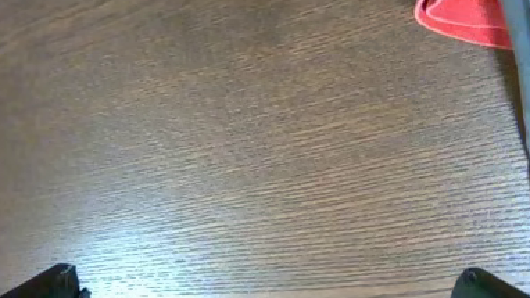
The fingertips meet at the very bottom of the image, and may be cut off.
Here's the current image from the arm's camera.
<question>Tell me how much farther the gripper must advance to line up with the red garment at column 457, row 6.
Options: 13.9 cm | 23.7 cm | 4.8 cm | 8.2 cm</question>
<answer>8.2 cm</answer>
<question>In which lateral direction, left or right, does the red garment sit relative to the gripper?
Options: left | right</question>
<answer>right</answer>
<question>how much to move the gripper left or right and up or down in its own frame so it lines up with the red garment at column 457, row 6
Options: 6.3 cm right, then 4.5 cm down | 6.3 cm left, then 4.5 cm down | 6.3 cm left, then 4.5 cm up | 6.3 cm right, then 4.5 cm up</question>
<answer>6.3 cm right, then 4.5 cm up</answer>
